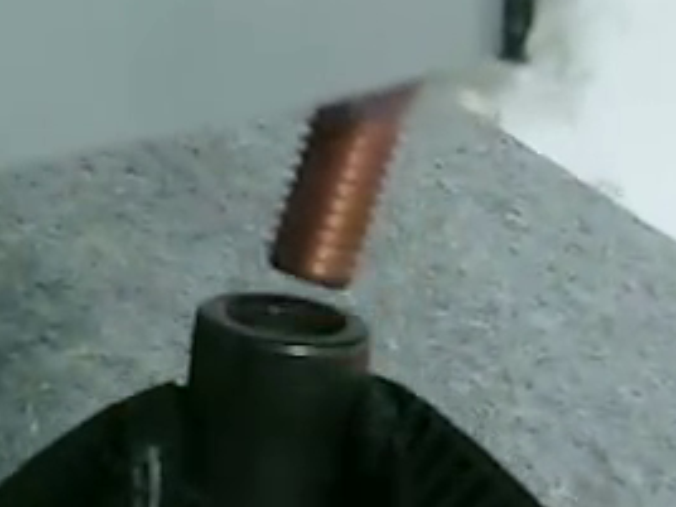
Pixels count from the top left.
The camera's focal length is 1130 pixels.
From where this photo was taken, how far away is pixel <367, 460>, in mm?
approx. 117 millimetres
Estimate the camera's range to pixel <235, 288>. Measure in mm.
approx. 348 millimetres
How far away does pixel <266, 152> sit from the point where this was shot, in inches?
approx. 16.7 inches
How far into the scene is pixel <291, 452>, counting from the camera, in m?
approx. 0.112 metres
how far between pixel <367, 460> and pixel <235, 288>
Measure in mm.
approx. 234 millimetres
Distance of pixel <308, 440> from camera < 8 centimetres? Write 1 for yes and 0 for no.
0
